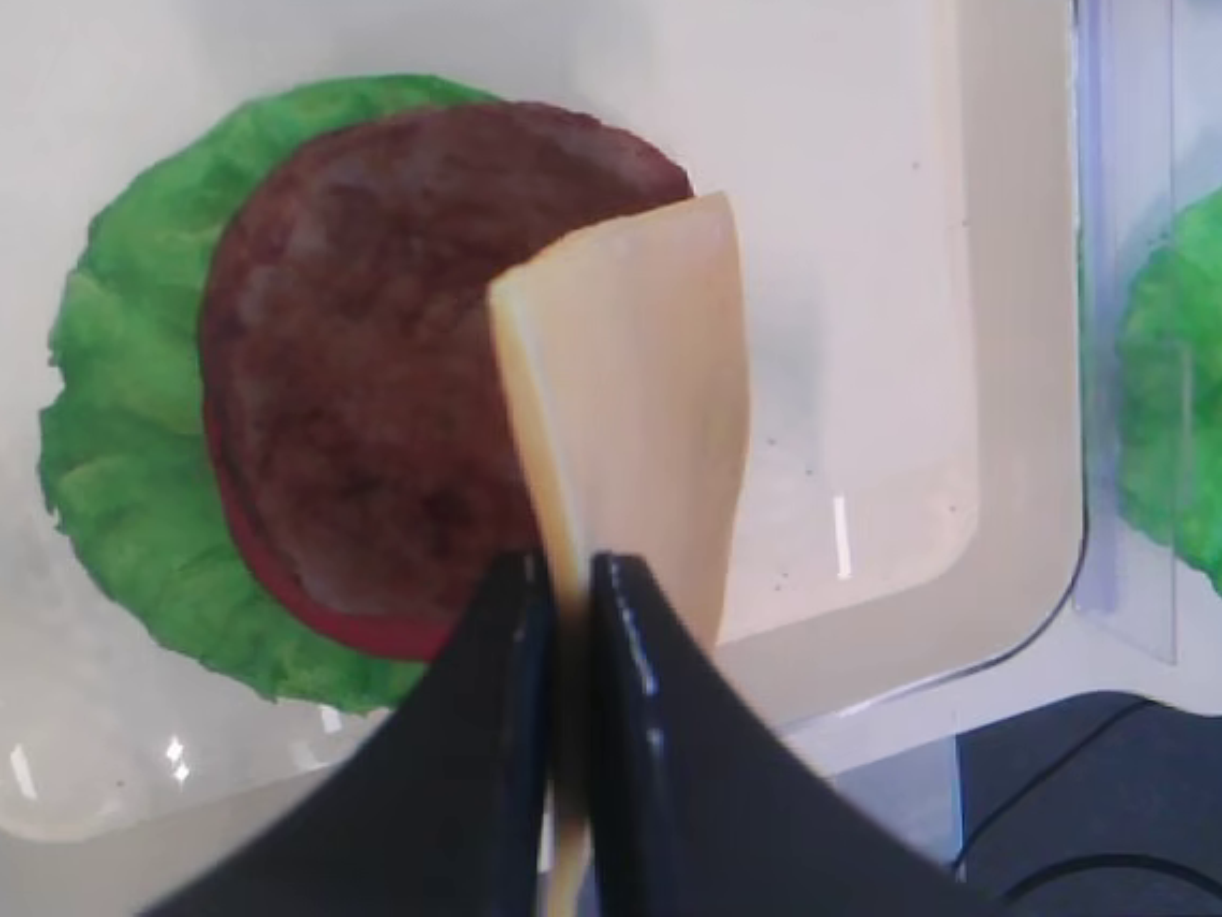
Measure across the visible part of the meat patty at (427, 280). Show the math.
Real size ≈ 9.3 cm
Edge pixels: (286, 603), (505, 103)
Apparent size = √((505 - 286)² + (603 - 103)²) = 546 px
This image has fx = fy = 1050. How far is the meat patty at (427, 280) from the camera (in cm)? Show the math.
Distance from the camera = focal length × real size / apparent size = 1050 × 9.3 / 546 = 17.9 cm
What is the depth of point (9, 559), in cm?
19.9
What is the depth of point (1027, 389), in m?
0.242
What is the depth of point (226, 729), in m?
0.218
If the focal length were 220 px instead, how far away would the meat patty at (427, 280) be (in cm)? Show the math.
Distance from the camera = focal length × real size / apparent size = 220 × 9.3 / 546 = 3.7 cm
